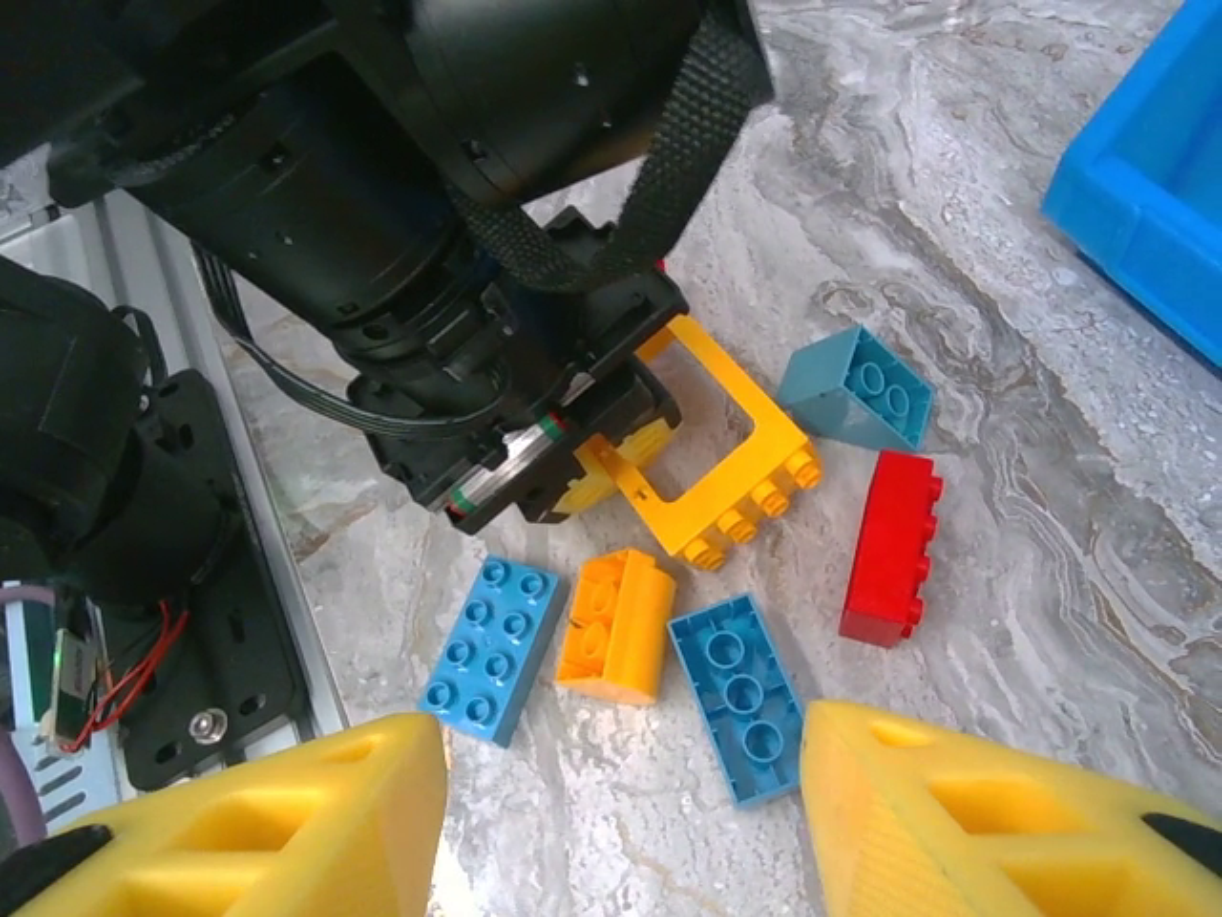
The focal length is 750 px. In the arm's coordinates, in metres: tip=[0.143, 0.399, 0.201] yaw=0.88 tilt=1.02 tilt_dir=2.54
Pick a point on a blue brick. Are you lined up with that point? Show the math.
Blue brick: pixel (493, 646)
Going straight down, the gripper lands at: (707, 861)
Error right in the image ≈ -0.071 m
Error up in the image ≈ 0.070 m
Image right, in the arm's axes = (cos(yaw), sin(yaw)) = (cos(0.88), sin(0.88)) = (0.637, 0.771)
Image up, in the arm's axes = (-sin(yaw), cos(yaw)) = (-0.771, 0.637)
Move = error right · image right + error up · image up = -0.071 · (0.637, 0.771) + 0.070 · (-0.771, 0.637) = (-0.099, -0.010) m
New position = tip + move = (0.143, 0.399) + (-0.099, -0.010) = (0.044, 0.389) m
Length of the move = √((-0.099)² + (-0.010)²) = 0.100 m
Lined up (within 0.02 m)? 0.100 ≥ 0.02, so no
